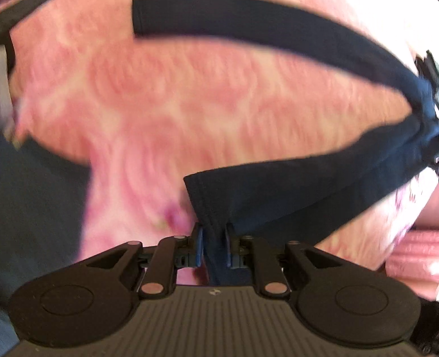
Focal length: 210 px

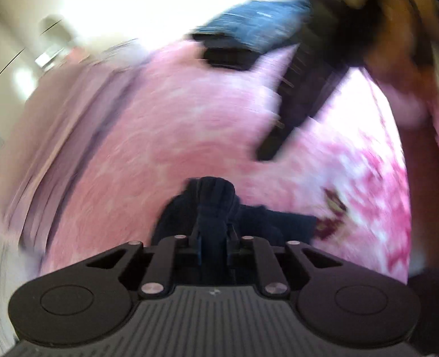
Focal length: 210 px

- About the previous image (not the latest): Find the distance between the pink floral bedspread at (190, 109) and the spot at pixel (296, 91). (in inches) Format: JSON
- {"answer_in": 6.5}
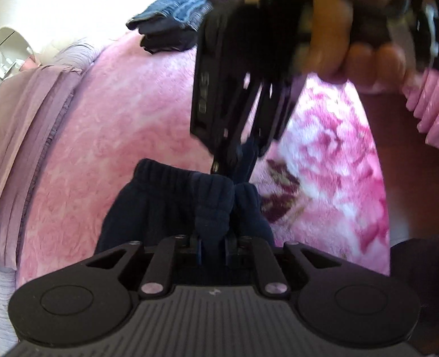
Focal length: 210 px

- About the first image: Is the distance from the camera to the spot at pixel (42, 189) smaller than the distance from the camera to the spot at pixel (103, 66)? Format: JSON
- {"answer": true}
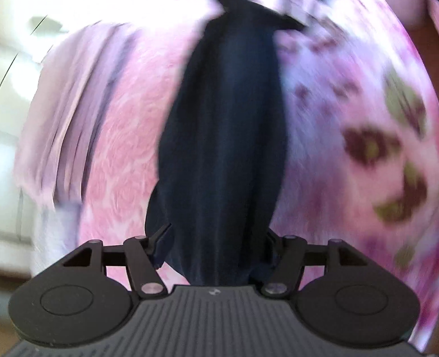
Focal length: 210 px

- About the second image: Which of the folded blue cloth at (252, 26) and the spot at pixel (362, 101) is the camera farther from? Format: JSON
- {"answer": "folded blue cloth at (252, 26)"}
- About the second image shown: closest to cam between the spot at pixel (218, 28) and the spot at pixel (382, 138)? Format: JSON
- {"answer": "spot at pixel (382, 138)"}
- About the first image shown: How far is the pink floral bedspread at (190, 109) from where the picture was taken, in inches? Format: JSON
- {"answer_in": 9.2}
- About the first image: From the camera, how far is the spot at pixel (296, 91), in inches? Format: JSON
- {"answer_in": 11.0}
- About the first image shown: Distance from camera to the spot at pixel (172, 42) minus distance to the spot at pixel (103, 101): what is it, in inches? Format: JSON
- {"answer_in": 1.4}
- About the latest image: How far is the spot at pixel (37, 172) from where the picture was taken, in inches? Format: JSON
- {"answer_in": 19.9}
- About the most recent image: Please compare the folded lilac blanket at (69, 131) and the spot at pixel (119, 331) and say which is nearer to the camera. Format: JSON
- {"answer": "spot at pixel (119, 331)"}
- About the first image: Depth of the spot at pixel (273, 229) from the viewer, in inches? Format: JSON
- {"answer_in": 8.0}
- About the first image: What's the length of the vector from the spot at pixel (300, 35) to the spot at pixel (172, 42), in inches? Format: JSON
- {"answer_in": 9.0}
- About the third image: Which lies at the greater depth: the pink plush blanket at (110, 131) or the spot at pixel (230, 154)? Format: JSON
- {"answer": "pink plush blanket at (110, 131)"}
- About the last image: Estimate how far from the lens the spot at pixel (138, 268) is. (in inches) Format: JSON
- {"answer_in": 2.8}
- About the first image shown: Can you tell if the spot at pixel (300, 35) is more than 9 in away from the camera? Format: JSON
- {"answer": true}
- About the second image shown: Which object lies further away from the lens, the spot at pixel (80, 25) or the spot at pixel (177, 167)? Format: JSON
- {"answer": "spot at pixel (80, 25)"}
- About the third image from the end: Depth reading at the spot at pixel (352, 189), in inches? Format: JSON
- {"answer_in": 8.5}
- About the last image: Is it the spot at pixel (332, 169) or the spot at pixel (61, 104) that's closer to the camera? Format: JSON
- {"answer": "spot at pixel (332, 169)"}
